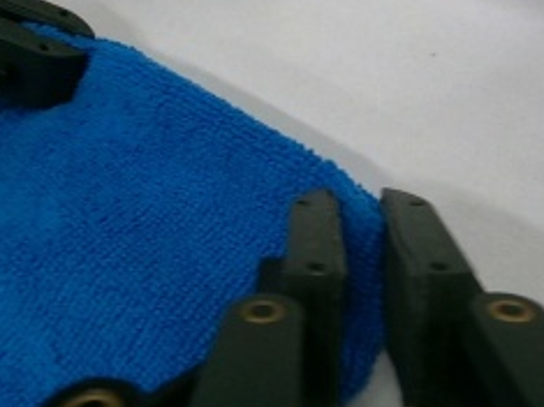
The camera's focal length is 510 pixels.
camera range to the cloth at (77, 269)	10.9 centimetres
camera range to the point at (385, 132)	12.8 centimetres
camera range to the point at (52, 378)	9.6 centimetres
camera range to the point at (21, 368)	9.8 centimetres
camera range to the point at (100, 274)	10.6 centimetres
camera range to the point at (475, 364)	6.0 centimetres
